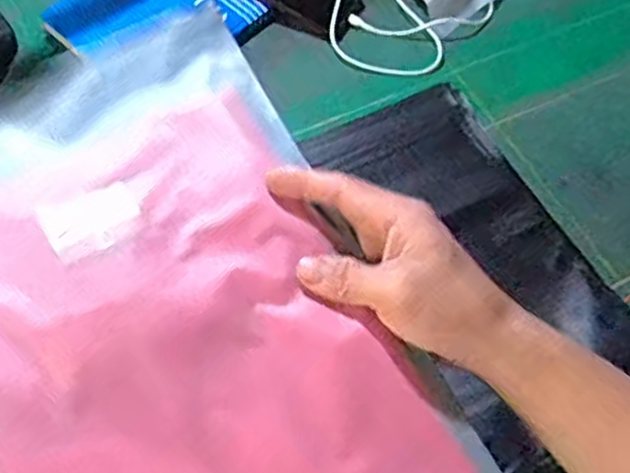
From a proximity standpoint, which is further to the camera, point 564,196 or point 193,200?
point 564,196

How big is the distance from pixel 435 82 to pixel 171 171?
47.8 centimetres

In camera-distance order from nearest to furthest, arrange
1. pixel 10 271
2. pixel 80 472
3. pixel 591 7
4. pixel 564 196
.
1. pixel 80 472
2. pixel 10 271
3. pixel 564 196
4. pixel 591 7

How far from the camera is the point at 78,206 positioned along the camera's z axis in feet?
1.324

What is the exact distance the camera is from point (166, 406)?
1.184ft

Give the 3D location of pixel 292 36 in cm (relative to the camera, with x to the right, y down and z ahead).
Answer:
(-2.8, -23.4, 84.8)

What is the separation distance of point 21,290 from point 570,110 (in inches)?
24.55

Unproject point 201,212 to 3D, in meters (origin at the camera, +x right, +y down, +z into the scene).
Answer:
(-0.066, -0.014, 0.412)

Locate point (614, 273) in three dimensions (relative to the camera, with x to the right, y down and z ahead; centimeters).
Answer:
(29.8, 3.7, 74.6)

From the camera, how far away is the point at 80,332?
1.207 feet

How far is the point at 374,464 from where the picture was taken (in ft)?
1.250

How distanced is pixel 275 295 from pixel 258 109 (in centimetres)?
12.4

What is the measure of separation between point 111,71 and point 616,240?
0.540 m

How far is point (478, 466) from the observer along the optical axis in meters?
0.392

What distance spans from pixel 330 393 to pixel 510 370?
0.100 meters

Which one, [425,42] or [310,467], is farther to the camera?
[425,42]

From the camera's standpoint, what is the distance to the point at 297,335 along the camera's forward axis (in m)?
0.392

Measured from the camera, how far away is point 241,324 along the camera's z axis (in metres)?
0.387

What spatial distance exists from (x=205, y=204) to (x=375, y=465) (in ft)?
0.556

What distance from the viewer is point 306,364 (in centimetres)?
38.8

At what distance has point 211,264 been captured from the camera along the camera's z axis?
39.8 cm

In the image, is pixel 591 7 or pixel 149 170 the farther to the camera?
pixel 591 7

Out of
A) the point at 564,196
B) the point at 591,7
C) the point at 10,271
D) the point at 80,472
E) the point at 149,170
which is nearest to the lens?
the point at 80,472
